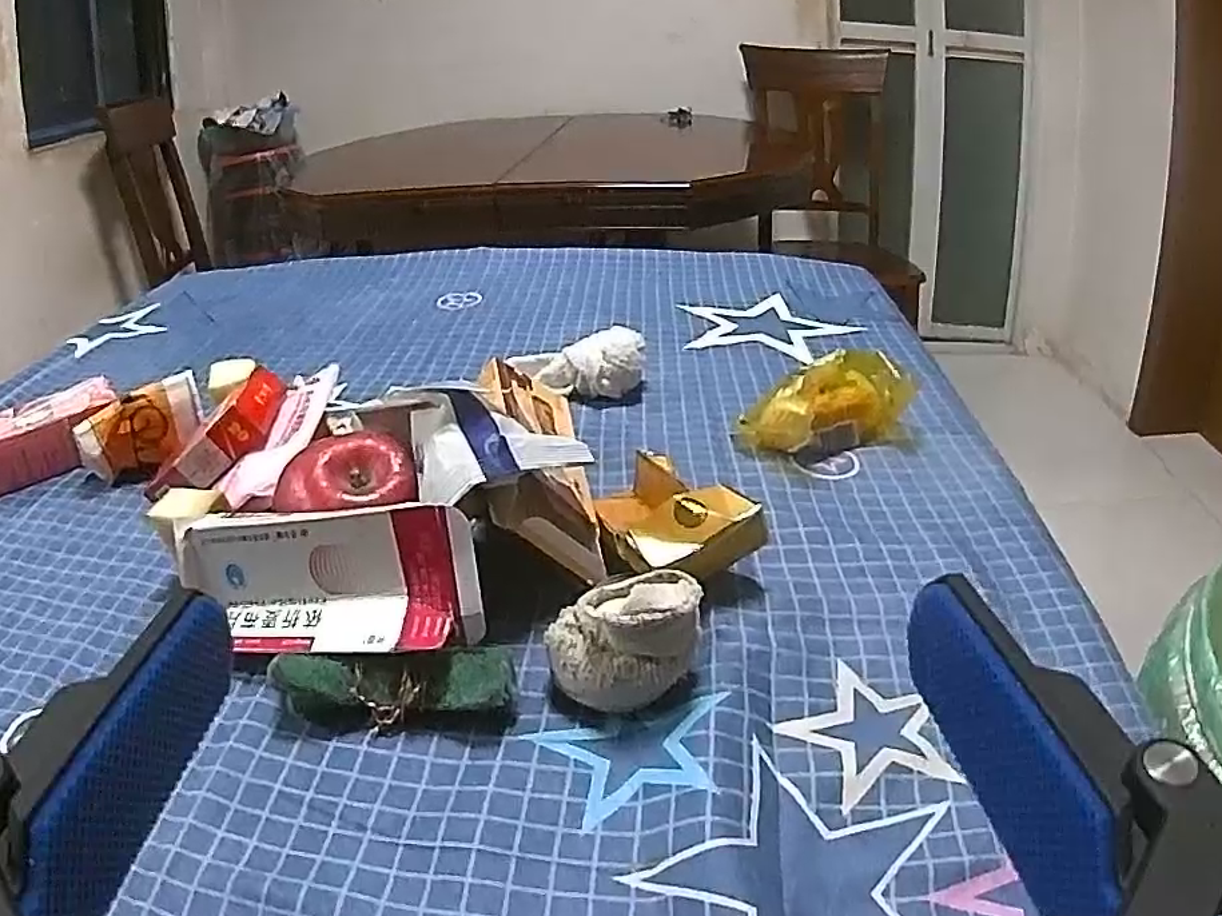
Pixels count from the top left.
In a NumPy image array indexed as img[row, col] with row 0 at the top, is the row index of the grey crumpled rag larger than that of the yellow wrapper?

Yes

If a sonar at the camera pinged, whose echo would come back last, the grey crumpled rag or the yellow wrapper?

The yellow wrapper

If image x increased to the left instead, would the x of the grey crumpled rag minus the x of the yellow wrapper be positive or negative?

Positive

Would it be accurate to say the grey crumpled rag is farther from the camera than the yellow wrapper?

No

Were the wrist camera rolled upside down about its lens axis, would the grey crumpled rag show up to the right or left of the yellow wrapper?

Right

Cropping slivers off the image's upper edge, which object is lost sooner, the grey crumpled rag or the yellow wrapper?

The yellow wrapper

